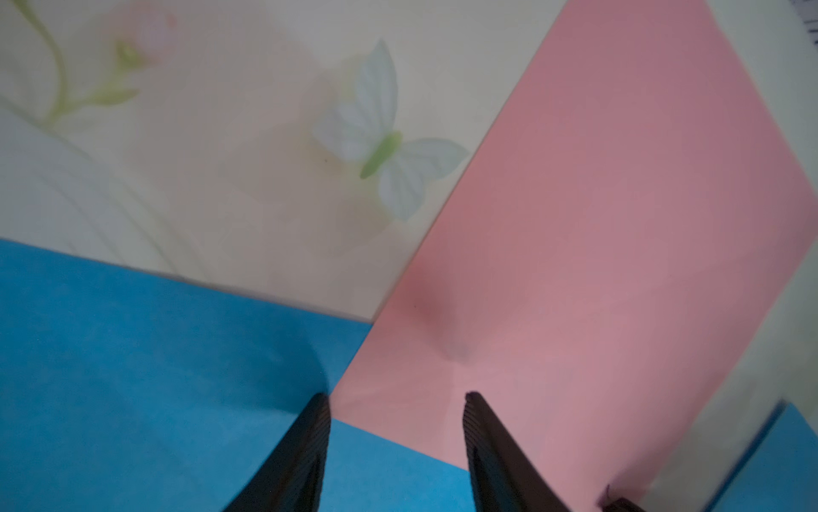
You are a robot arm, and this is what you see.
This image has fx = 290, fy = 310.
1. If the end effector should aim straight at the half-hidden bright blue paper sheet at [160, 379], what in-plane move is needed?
Shift 2.8 inches to the left and 0.7 inches up.
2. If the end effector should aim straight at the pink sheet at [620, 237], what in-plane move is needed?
Shift 3.6 inches to the right and 1.5 inches up.
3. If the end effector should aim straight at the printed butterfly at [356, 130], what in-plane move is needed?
Shift 0.5 inches to the left and 3.1 inches up.
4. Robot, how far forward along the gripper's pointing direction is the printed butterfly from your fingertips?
About 1.1 inches, forward only.
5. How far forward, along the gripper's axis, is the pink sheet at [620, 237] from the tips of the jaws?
About 1.8 inches, forward only.
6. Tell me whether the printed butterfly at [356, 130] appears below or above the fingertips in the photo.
In the photo, the printed butterfly at [356, 130] is above the fingertips.
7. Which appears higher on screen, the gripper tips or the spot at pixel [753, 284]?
In the 2D image, the spot at pixel [753, 284] appears higher than the gripper tips.
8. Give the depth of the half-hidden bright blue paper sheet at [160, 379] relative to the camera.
Looks like 3.3 inches.
